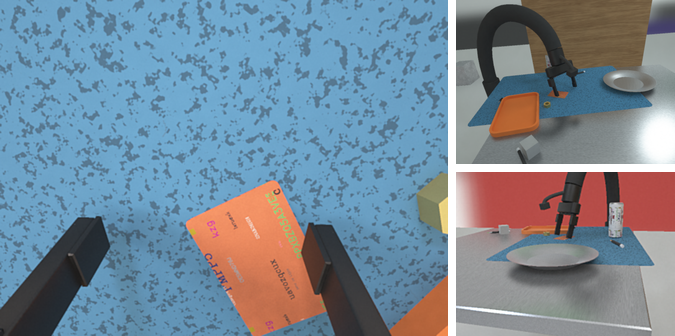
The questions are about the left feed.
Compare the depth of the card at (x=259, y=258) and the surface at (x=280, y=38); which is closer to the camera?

surface at (x=280, y=38)

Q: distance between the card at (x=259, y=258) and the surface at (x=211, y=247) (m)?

0.027

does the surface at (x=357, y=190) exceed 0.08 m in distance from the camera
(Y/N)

Y

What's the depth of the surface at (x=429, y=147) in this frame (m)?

0.112

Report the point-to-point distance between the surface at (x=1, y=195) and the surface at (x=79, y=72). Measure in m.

0.082

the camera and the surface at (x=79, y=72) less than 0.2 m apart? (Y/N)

Y

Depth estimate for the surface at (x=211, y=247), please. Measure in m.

0.128

